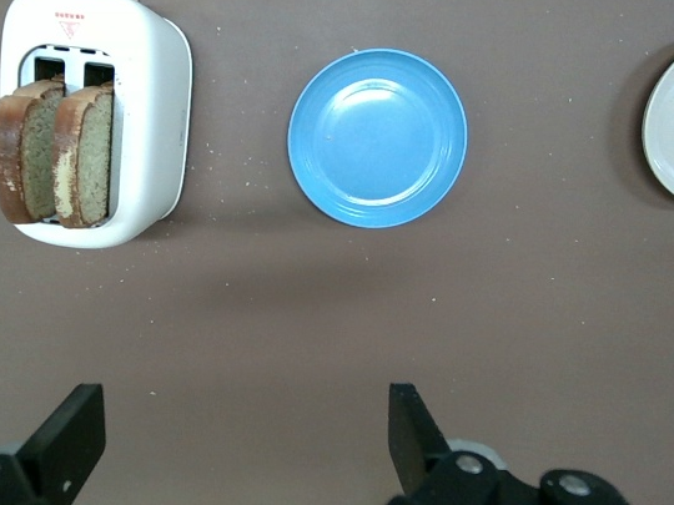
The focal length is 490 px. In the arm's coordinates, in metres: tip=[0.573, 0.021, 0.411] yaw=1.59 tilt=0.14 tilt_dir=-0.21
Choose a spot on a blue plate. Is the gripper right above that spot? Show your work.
Blue plate: at (378, 121)
Spot straight below the gripper: (281, 184)
Error right in the picture ≈ 0.112 m
Error up in the picture ≈ 0.072 m
Picture right, in the arm's axes = (cos(yaw), sin(yaw)) = (cos(1.59), sin(1.59)) = (-0.019, 1.000)
Picture up, in the arm's axes = (-sin(yaw), cos(yaw)) = (-1.000, -0.019)
Move = error right × picture right + error up × picture up = 0.112 × (-0.019, 1.000) + 0.072 × (-1.000, -0.019) = (-0.074, 0.111) m
New position = tip + move = (0.573, 0.021) + (-0.074, 0.111) = (0.499, 0.132) m
Length of the move = √((-0.074)² + 0.111²) = 0.133 m
Lined up (within 0.02 m)? 0.133 ≥ 0.02, so no
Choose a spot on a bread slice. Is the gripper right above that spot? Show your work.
Bread slice: at (84, 117)
Spot straight below the gripper: (281, 184)
Error right in the picture ≈ -0.132 m
Error up in the picture ≈ 0.090 m
Picture right, in the arm's axes = (cos(yaw), sin(yaw)) = (cos(1.59), sin(1.59)) = (-0.019, 1.000)
Picture up, in the arm's axes = (-sin(yaw), cos(yaw)) = (-1.000, -0.019)
Move = error right × picture right + error up × picture up = -0.132 × (-0.019, 1.000) + 0.090 × (-1.000, -0.019) = (-0.087, -0.134) m
New position = tip + move = (0.573, 0.021) + (-0.087, -0.134) = (0.486, -0.113) m
Length of the move = √((-0.087)² + (-0.134)²) = 0.160 m
Lined up (within 0.02 m)? 0.160 ≥ 0.02, so no
